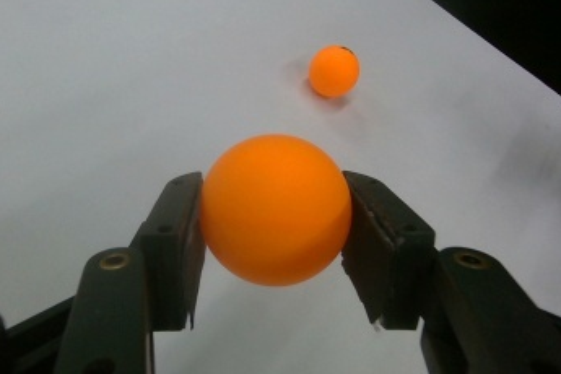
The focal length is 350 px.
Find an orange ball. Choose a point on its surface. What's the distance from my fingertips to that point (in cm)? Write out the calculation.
Where the fingertips would meet: at (267, 202), depth ≈ 11.4 cm
Orange ball: at (334, 67), depth ≈ 26.9 cm
Ahead = object depth − fingertip depth = 26.9 − 11.4 = 15.5 cm
Right of the fingertips ≈ 6.4 cm
Down from the fingertips ≈ -9.3 cm
Total distance = √(ahead² + right² + down²) = √(15.5² + 6.4² + (-9.3)²) = 19.2 cm
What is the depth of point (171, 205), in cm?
8.4
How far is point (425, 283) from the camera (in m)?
0.067
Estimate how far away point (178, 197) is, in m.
0.087
